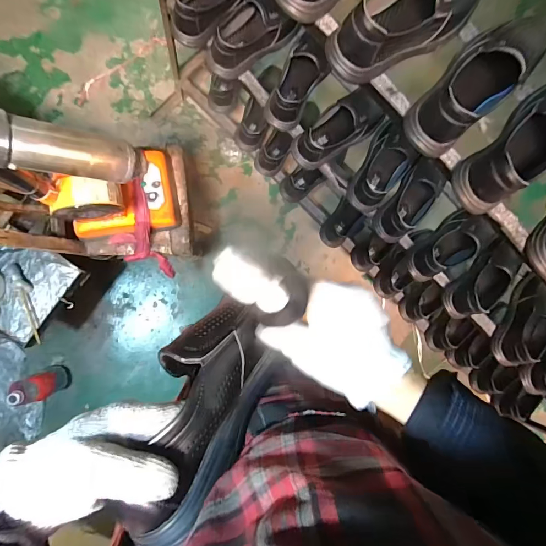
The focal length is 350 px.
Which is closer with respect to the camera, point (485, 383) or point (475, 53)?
point (475, 53)

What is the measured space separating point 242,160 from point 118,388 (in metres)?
0.884

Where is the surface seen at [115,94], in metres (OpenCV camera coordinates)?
(-0.547, -0.617, 1.225)

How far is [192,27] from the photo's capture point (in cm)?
78.0

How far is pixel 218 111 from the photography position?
45.62 inches

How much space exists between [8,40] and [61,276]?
0.927m

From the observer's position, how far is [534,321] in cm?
89.1

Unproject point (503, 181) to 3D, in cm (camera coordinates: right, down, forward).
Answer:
(31.8, -12.6, 48.7)

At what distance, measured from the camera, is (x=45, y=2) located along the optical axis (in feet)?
4.047

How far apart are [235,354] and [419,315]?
3.313ft

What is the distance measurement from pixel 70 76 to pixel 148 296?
800 mm

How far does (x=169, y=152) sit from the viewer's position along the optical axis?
0.919 metres

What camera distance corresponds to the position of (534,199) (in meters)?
1.575

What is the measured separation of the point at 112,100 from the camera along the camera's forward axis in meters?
1.221

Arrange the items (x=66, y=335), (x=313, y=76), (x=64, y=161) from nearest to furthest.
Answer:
(x=64, y=161) < (x=313, y=76) < (x=66, y=335)

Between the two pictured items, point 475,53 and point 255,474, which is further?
point 475,53

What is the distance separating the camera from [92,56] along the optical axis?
1.229m

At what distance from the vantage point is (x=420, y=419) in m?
0.265

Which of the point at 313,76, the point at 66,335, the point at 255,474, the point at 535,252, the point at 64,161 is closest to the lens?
the point at 255,474

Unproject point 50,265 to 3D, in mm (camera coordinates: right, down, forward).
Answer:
(-560, -19, 892)

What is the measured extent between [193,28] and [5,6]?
92.8cm

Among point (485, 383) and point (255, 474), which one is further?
point (485, 383)

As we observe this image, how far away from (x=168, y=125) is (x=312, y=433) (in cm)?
124.8
